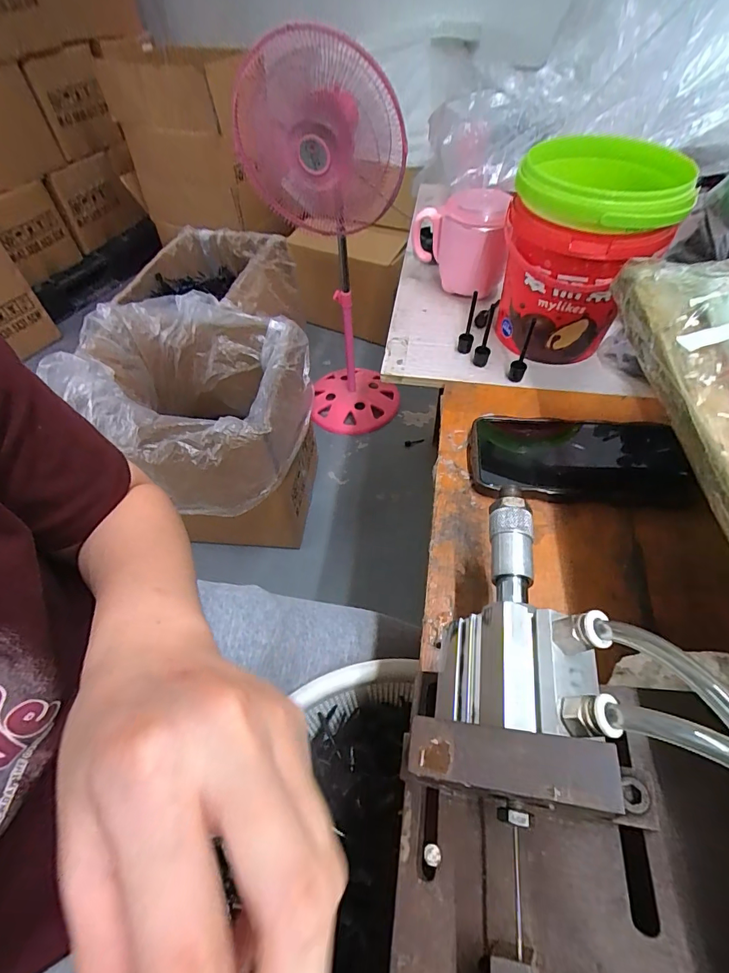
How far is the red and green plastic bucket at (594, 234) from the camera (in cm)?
40.4
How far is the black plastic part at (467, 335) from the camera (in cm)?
42.8
